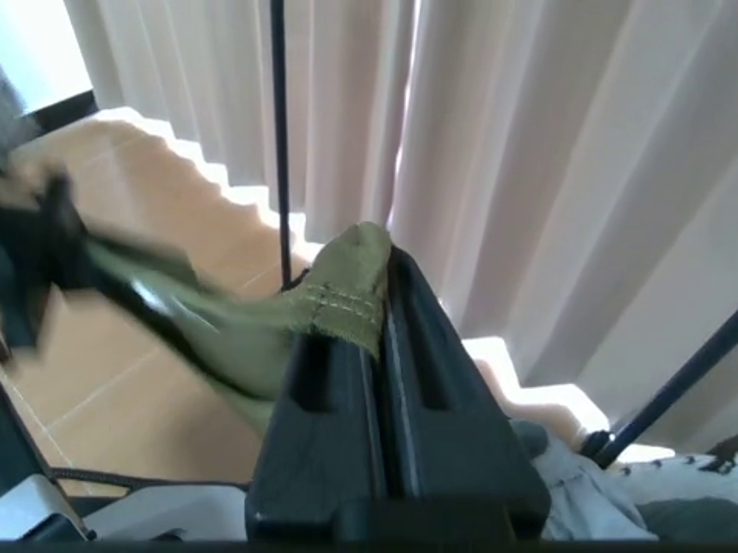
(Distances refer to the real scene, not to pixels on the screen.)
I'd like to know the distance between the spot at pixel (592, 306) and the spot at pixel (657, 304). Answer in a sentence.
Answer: In the real scene, the spot at pixel (592, 306) and the spot at pixel (657, 304) are separated by 10.7cm, point to point.
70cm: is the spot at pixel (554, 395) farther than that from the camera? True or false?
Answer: True.
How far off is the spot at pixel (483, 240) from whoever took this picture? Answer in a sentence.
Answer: The range from the camera to the spot at pixel (483, 240) is 96.5cm.
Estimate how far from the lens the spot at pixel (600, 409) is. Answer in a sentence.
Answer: In camera coordinates, the spot at pixel (600, 409) has a depth of 108.4cm.
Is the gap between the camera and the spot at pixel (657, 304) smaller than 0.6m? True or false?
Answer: False.
